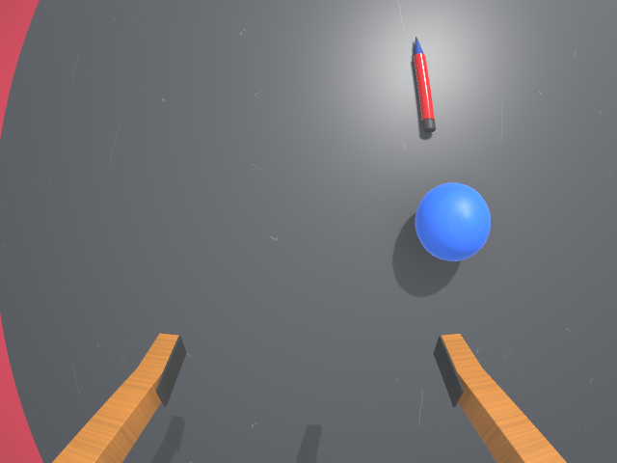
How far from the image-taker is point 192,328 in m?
0.257

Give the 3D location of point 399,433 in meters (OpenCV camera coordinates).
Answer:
(0.083, 0.184, 0.243)

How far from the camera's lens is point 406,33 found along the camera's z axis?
24.6 centimetres

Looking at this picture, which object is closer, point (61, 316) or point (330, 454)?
point (330, 454)

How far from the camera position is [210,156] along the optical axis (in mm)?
257

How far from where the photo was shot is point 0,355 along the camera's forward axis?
1.109m

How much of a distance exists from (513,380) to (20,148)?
611 mm

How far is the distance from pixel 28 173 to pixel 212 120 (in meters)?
0.255

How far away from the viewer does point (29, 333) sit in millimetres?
274

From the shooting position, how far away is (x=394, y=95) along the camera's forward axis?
24.6 centimetres

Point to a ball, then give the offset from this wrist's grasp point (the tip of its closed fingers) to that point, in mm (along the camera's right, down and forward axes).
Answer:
(452,222), offset (91, -49, 78)

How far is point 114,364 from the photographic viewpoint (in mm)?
264

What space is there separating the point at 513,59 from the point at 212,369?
410 mm

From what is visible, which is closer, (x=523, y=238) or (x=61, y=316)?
(x=523, y=238)

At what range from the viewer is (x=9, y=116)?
28.1 cm

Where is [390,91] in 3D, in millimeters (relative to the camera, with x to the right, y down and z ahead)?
(70, -119, 247)

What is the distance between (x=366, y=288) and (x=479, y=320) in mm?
106

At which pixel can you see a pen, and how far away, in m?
(424, 89), 0.234 m

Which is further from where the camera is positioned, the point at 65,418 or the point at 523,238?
the point at 65,418
